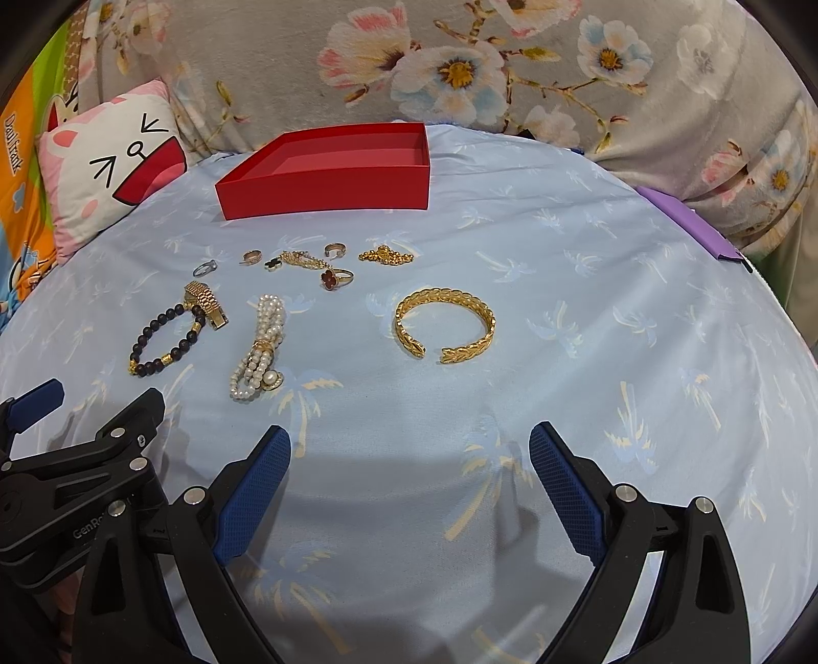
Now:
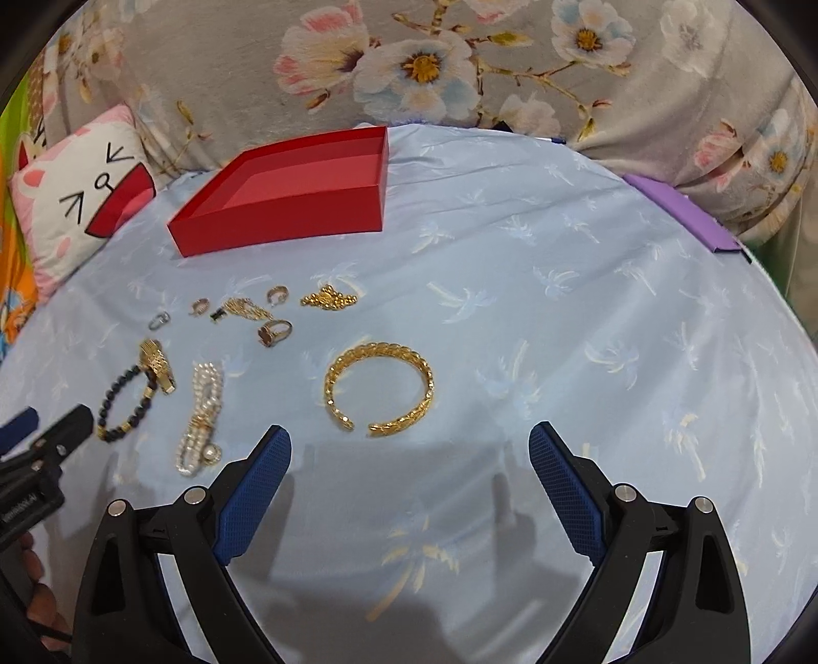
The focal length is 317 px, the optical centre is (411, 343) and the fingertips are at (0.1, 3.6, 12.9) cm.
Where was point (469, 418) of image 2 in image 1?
[526, 353]
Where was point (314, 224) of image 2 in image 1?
[364, 197]
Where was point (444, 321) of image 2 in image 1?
[495, 280]
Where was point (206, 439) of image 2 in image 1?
[268, 363]
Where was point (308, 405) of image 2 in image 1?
[375, 338]
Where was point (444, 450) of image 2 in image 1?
[508, 376]
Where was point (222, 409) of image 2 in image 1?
[283, 340]
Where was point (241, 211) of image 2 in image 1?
[291, 178]
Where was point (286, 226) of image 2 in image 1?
[336, 197]
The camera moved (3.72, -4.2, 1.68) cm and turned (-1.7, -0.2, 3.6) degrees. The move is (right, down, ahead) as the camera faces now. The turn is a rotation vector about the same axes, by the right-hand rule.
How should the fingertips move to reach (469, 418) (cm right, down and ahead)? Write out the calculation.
Match in image 1: (526, 353)
Lens distortion: small
Corrected for the turn = (526, 353) rotated by (1.7, 0.2, -3.6) degrees = (527, 336)
Parallax in y = 336 − 418 = -82 px
Pixels from centre = 336 − 343 = -7 px
Depth = (focal length × move down − pixels from centre × move ahead) / parallax = (317 × (-4.2) − (-7) × 1.68) / (-82) = (-1331.4 − (-11.76)) / (-82) = -1319.64 / (-82) = 16.1 cm
Right of the camera = (x − centre x) × depth / focal length = (469 − 411) × 16.1 / 317 = 2.9 cm
Down from the camera = (y − centre y) × depth / focal length = (418 − 343) × 16.1 / 317 = 3.8 cm
From the fingertips = (right, down, depth) − fingertips = (2.9, 3.8, 16.1) − (0.1, 3.6, 12.9) = (2.8, 0.2, 3.2) cm
Would the fingertips close on that exact spot? no
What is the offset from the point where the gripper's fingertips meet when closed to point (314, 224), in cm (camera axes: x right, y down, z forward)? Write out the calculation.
Match in image 1: (364, 197)
Lens distortion: too large to triangulate
Depth by eye ≈ 27.7 cm
Right of the camera ≈ -9.2 cm
Down from the camera ≈ -11.3 cm
From the fingertips = (right, down, depth) − fingertips = (-9.2, -11.3, 27.7) − (0.1, 3.6, 12.9) = (-9.3, -14.9, 14.8) cm
Would the fingertips close on that exact spot? no
